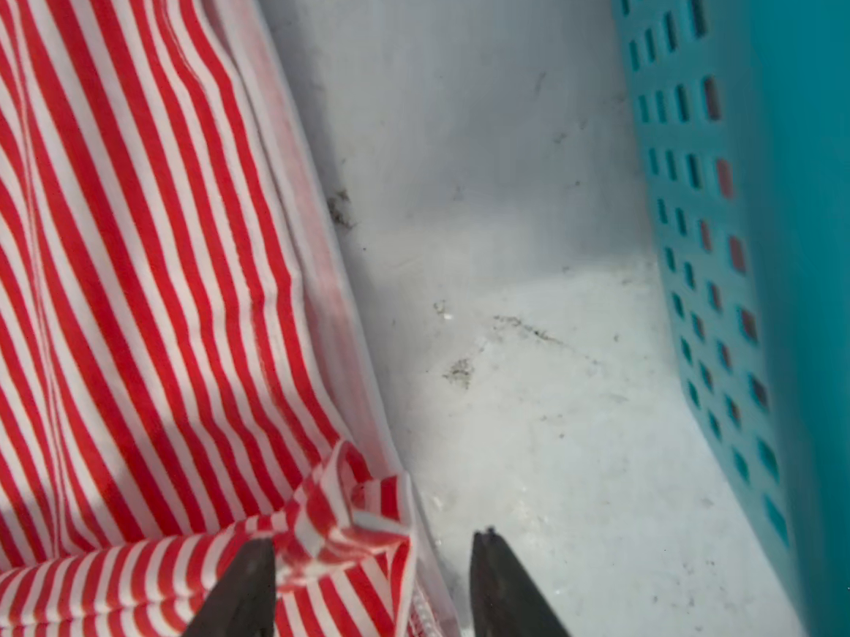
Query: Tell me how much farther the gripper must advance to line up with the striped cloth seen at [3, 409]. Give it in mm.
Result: The gripper's remaining advance to be level with the striped cloth seen at [3, 409] is 58 mm.
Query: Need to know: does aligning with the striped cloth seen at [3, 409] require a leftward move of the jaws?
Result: yep
